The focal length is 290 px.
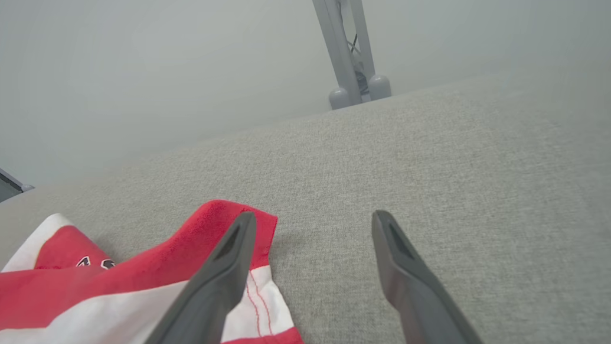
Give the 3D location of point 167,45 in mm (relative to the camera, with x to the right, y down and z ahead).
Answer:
(-250, -229, 546)

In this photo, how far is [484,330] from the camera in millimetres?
111

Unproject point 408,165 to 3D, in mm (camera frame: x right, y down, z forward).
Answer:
(68, -4, 193)

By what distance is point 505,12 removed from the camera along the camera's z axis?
0.450 meters

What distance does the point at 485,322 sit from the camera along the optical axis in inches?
4.45

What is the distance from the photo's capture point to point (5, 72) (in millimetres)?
616

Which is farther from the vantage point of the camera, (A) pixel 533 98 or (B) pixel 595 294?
(A) pixel 533 98

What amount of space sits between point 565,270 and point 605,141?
0.092 m

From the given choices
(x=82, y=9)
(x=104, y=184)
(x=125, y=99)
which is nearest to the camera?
(x=104, y=184)

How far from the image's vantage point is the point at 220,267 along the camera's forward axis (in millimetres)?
80

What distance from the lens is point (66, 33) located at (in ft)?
1.805

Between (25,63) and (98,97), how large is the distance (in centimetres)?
14.8

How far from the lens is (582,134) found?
0.546 feet

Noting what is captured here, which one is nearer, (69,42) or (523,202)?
(523,202)

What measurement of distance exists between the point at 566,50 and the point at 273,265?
59.6cm

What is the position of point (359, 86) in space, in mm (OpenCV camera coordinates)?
(105, -165, 576)

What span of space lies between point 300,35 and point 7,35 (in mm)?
568

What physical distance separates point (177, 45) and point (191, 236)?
512 millimetres

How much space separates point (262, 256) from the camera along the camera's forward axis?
0.541 ft

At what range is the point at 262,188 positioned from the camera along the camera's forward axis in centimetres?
22.6

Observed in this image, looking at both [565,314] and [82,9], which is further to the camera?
[82,9]

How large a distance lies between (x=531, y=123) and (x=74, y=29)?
2.326ft

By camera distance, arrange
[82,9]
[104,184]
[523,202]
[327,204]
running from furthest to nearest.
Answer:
[82,9] → [104,184] → [327,204] → [523,202]
